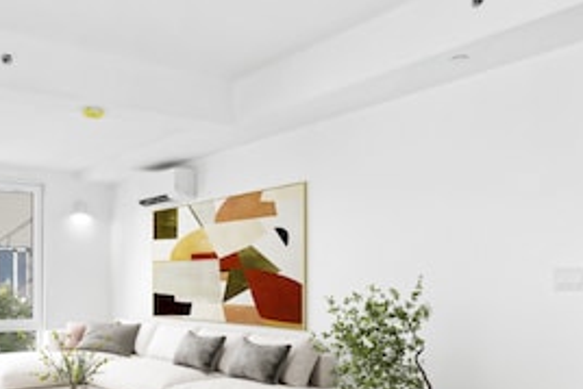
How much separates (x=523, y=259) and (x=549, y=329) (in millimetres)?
429

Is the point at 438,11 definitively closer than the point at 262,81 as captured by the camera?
Yes

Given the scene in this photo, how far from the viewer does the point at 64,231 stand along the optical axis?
7698 millimetres

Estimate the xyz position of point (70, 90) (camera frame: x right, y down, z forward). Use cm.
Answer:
(-153, -71, 446)

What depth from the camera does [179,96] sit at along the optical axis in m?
5.06

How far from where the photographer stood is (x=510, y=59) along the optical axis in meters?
4.11

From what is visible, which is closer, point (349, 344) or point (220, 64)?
point (349, 344)

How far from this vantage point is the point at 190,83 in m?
5.15

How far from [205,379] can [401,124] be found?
2.43m

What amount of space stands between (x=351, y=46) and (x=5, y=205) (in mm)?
4912

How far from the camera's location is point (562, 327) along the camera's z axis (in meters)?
3.78

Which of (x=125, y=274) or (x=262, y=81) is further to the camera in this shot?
(x=125, y=274)

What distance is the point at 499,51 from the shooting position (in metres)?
3.95

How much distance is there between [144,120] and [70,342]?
2679 millimetres

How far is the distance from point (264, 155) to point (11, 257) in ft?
11.7

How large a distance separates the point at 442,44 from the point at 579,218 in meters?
1.22

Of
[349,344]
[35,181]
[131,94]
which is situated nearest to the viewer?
[349,344]

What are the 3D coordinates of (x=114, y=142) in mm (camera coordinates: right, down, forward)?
(-1758, -501, 6335)

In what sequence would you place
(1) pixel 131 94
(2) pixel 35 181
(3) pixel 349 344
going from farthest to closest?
1. (2) pixel 35 181
2. (1) pixel 131 94
3. (3) pixel 349 344

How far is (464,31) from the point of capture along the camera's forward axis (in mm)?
3825

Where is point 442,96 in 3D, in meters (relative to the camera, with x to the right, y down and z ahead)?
(0.96, -0.61, 4.54)

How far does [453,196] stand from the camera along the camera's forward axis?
173 inches

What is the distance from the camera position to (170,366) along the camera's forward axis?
558 cm
